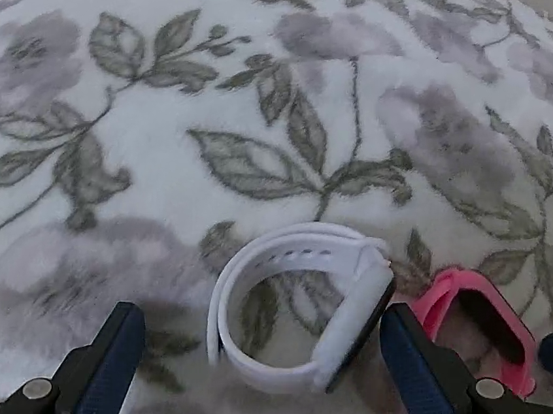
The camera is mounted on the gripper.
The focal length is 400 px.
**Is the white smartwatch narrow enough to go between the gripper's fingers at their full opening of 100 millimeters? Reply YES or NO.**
YES

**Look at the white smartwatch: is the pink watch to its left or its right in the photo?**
Right

